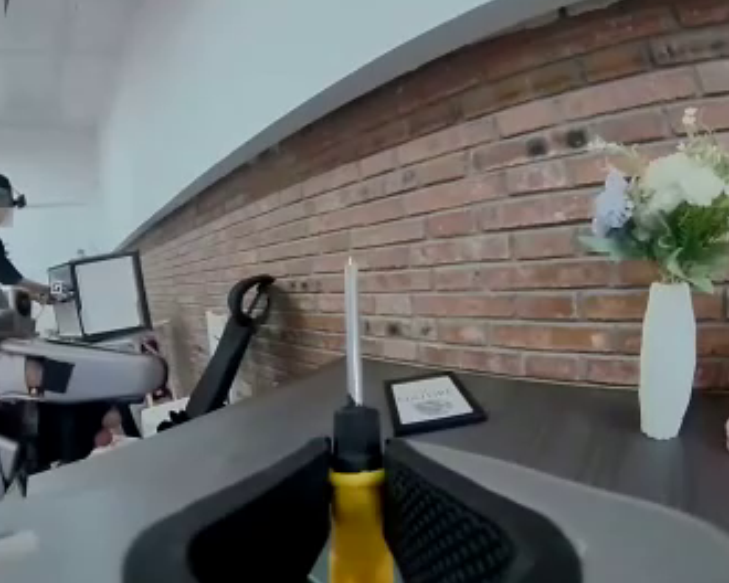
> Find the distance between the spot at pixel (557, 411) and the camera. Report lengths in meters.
0.486 m
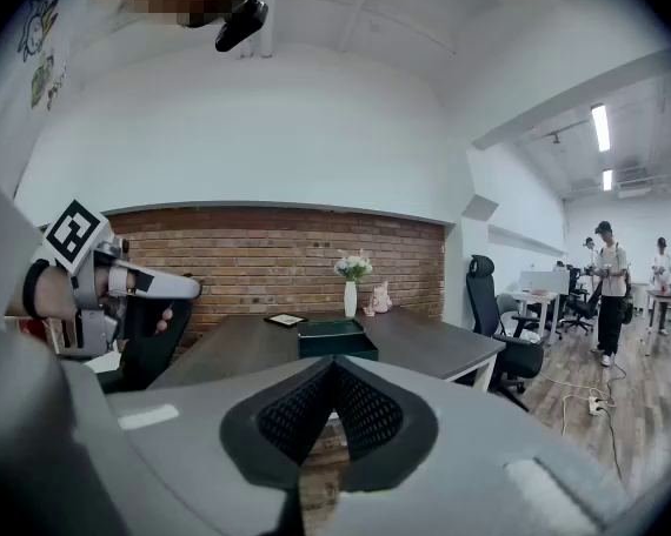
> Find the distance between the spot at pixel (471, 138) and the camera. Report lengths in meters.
1.062 m
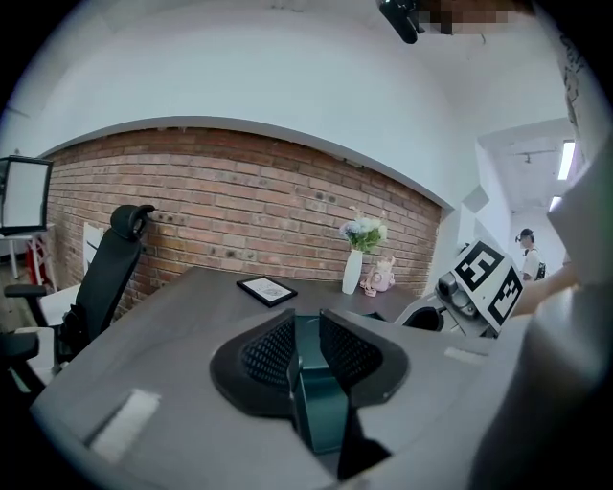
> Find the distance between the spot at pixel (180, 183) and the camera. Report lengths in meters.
0.527 m
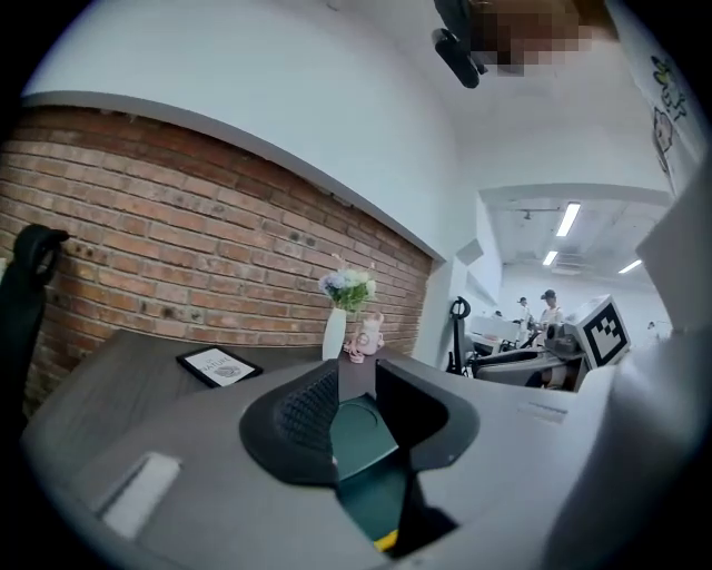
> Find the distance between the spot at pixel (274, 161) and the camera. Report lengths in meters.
0.478 m
